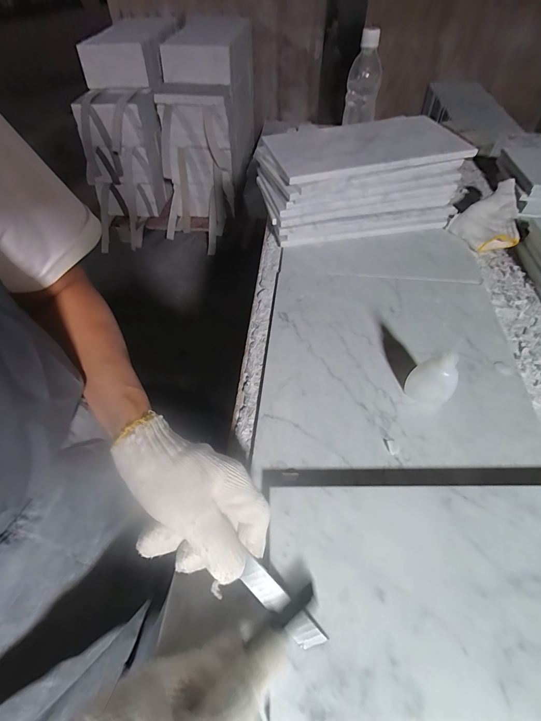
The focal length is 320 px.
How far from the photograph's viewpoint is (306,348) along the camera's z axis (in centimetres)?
41.3

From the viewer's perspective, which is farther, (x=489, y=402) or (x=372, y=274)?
(x=372, y=274)

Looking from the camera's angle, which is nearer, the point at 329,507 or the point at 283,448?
the point at 329,507

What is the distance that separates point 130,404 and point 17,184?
0.18m

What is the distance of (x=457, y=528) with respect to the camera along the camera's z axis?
27.3 centimetres

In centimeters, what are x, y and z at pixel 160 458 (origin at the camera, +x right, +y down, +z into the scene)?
(-8.0, 7.1, 23.4)

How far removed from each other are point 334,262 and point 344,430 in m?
0.28

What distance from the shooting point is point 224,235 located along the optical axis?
1.72 metres

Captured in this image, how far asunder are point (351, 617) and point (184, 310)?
1603mm

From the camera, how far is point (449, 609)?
0.24 meters

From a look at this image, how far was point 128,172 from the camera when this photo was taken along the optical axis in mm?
1616

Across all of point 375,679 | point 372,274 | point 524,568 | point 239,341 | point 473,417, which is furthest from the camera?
point 239,341

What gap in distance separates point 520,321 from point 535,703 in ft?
1.33

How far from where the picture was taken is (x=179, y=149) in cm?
155.4

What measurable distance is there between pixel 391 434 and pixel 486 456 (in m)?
0.10

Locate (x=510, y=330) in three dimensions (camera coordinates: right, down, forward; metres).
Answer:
(0.326, -0.041, 0.441)

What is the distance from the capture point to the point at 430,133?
1.804ft

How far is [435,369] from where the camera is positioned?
1.065ft

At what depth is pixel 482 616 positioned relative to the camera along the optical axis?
24.0 centimetres

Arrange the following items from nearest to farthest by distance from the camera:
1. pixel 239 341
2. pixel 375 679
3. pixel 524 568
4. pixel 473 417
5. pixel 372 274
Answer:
pixel 375 679, pixel 524 568, pixel 473 417, pixel 372 274, pixel 239 341

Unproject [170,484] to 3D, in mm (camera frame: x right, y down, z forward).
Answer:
(-71, 88, 230)

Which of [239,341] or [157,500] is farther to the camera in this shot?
[239,341]

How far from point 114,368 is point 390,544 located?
0.28 meters
